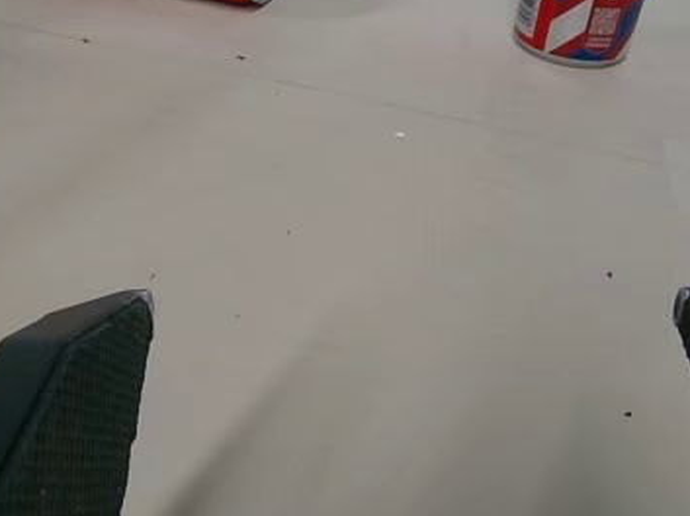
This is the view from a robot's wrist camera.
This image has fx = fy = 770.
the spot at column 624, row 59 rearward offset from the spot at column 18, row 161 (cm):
11.0
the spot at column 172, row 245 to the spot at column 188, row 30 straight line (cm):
15.7
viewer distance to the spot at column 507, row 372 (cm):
20.1
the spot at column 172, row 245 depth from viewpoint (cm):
23.1
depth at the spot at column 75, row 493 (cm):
7.4
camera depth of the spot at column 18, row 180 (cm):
25.1
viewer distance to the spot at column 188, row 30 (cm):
35.1
